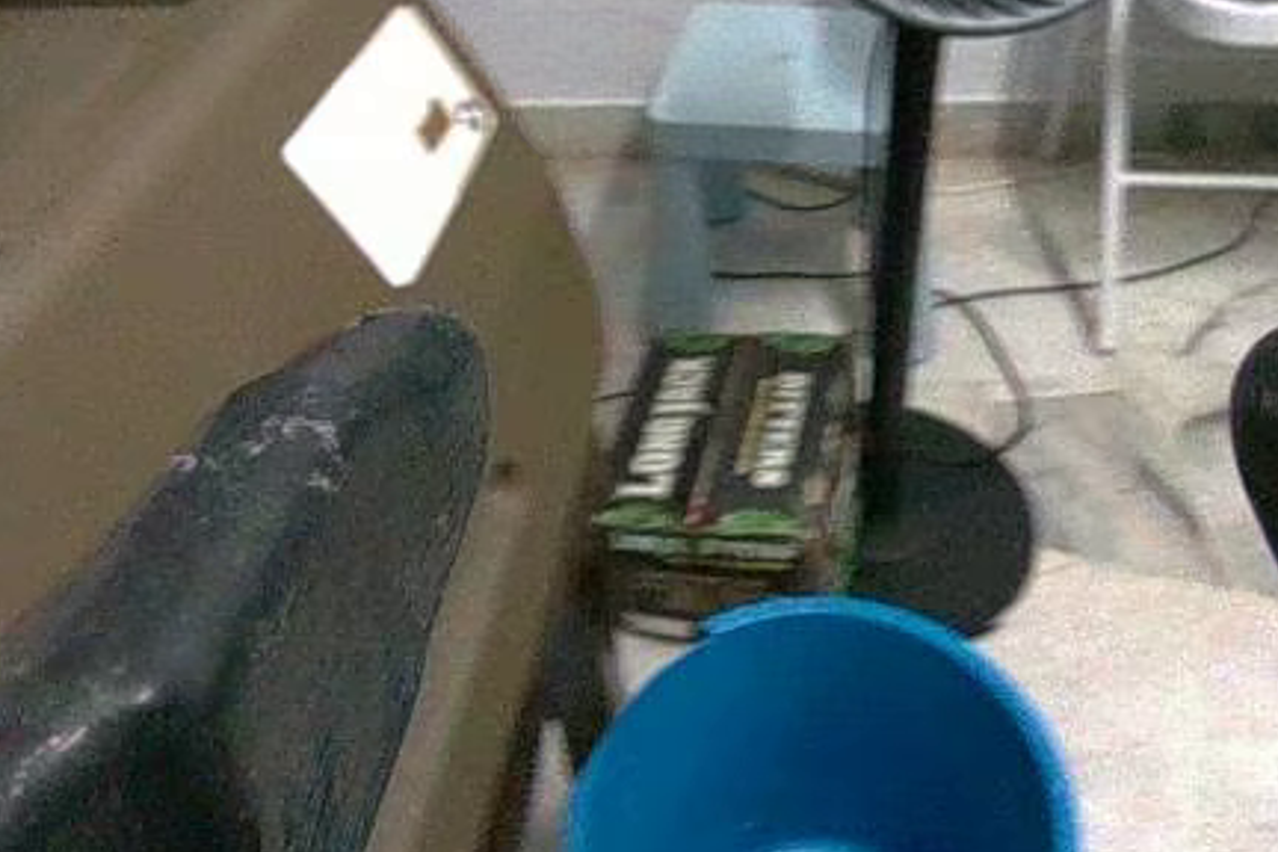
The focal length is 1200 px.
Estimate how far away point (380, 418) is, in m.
0.077
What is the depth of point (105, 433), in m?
0.239
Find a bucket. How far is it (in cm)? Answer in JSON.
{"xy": [826, 817], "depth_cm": 82.0}
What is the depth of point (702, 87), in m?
1.182
